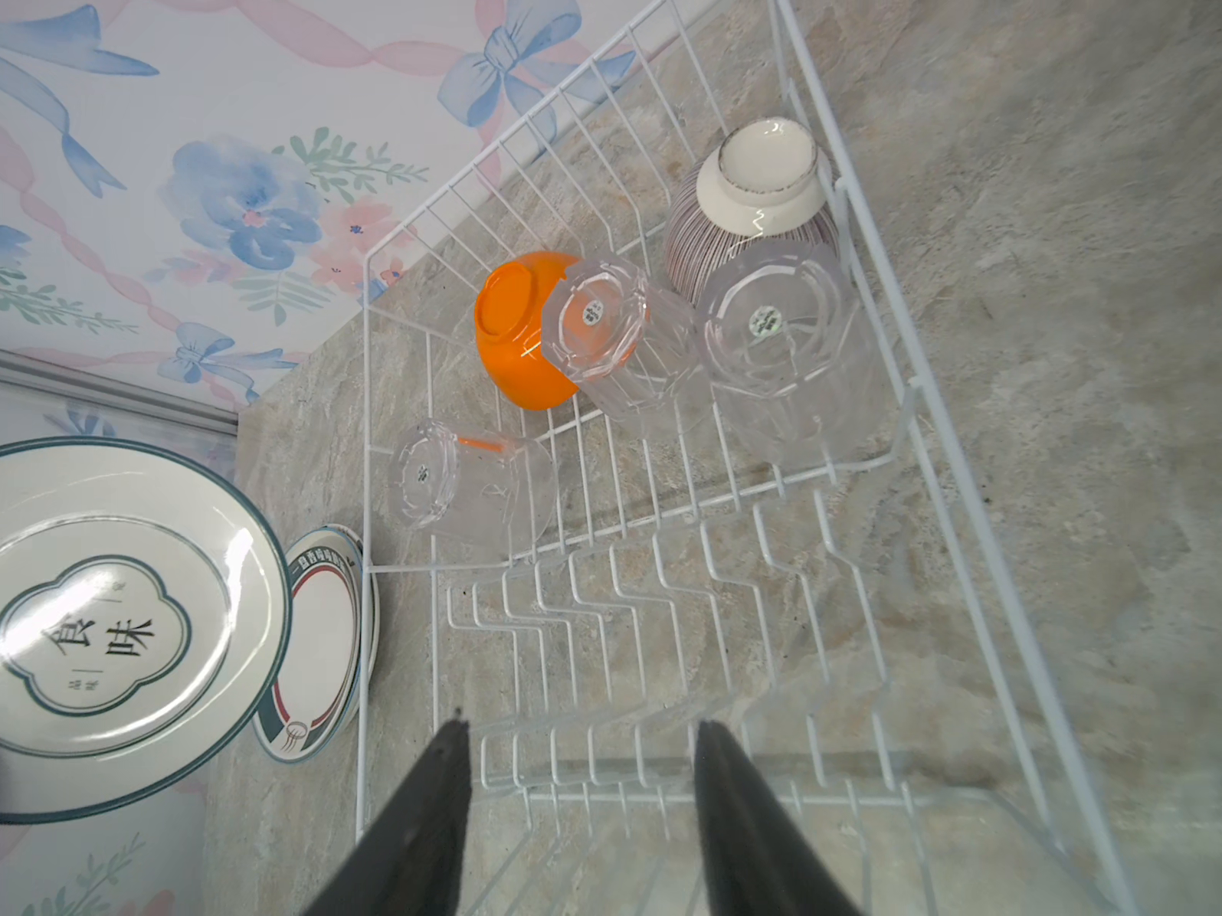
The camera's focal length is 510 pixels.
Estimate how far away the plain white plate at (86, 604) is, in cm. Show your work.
True size ≈ 18.1 cm
Opposite edges: (86, 439), (86, 815)
Size in pixels = 815 - 439 = 376 px
Distance = focal length · true size / size in pixels = 510 · 18.1 / 376 = 24.6 cm
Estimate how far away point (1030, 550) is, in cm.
23.7
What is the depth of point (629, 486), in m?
0.368
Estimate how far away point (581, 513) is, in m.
0.388
